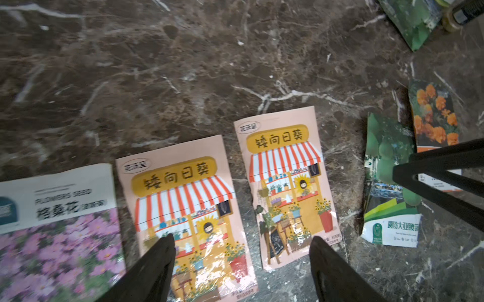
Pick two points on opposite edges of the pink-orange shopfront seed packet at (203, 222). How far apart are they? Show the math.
Physical span ≈ 10.6 cm
Edge pixels: (137, 239), (239, 214)
Apparent span = √((239 - 137)² + (239 - 214)²) = 105 px
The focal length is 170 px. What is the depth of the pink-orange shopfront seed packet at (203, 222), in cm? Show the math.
Distance from the camera = focal length × physical span / apparent span = 170 × 10.6 / 105 = 17.2 cm
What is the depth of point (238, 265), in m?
0.191
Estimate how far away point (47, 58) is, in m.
0.170
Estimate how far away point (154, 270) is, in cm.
7.4
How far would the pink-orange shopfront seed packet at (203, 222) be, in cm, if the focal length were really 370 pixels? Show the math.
Distance from the camera = focal length × physical span / apparent span = 370 × 10.6 / 105 = 37.4 cm
